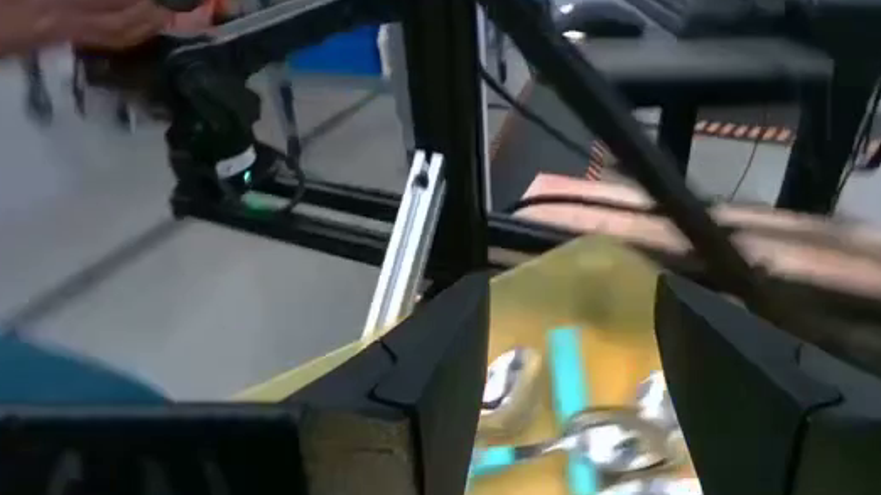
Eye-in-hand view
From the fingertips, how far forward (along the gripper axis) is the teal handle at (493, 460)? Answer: 11.0 centimeters forward.
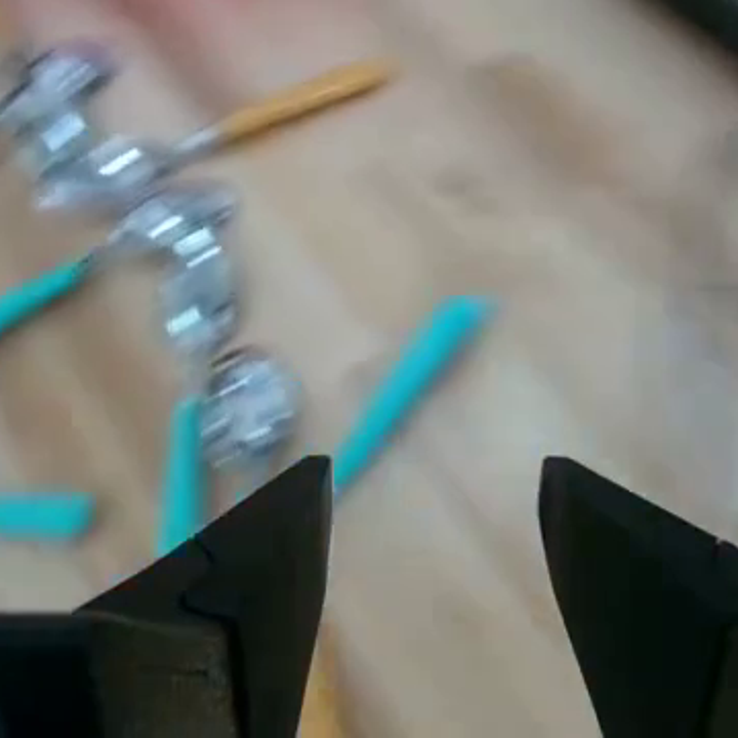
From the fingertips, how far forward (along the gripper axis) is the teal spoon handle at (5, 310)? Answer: 22.9 centimeters forward.
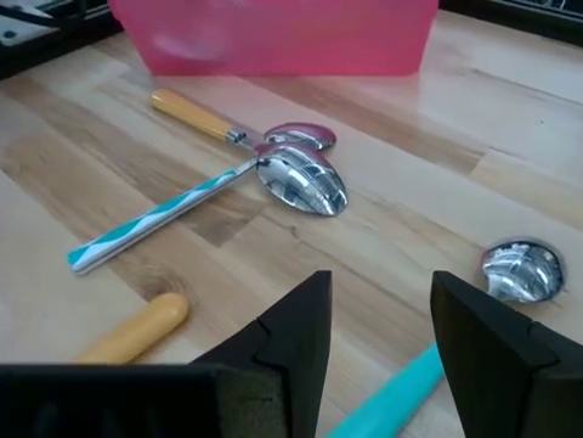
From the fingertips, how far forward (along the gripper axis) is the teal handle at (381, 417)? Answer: 1.7 centimeters forward.
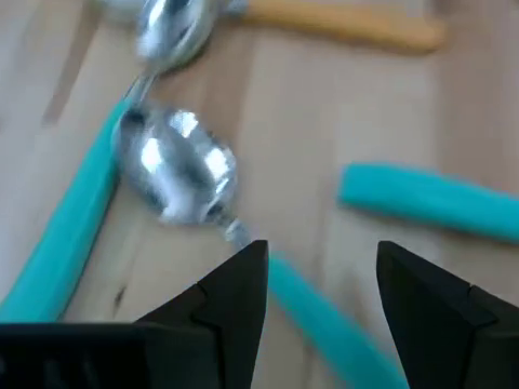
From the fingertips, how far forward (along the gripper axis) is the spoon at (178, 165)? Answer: 4.0 centimeters forward.
